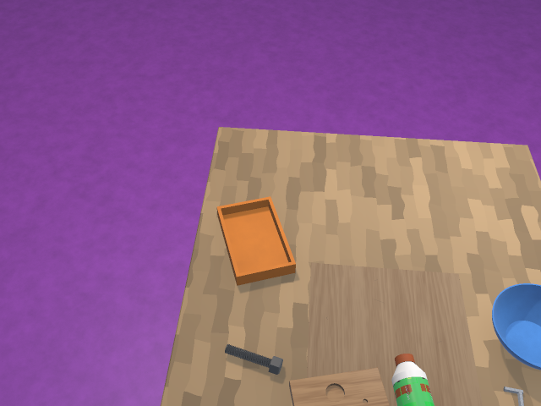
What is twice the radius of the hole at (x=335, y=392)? 29 millimetres
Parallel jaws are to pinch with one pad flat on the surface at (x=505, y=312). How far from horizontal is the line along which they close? 40 degrees
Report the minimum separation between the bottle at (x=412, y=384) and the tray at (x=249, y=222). 236 millimetres
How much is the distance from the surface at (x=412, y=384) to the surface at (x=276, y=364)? 208 millimetres
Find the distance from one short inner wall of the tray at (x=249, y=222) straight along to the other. 159 millimetres
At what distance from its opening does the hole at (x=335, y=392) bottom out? 7 millimetres
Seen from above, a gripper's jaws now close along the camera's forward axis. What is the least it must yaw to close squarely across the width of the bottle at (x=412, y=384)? 86 degrees
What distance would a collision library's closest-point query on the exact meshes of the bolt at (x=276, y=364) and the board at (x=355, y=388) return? 21 millimetres
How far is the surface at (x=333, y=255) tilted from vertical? 90 degrees
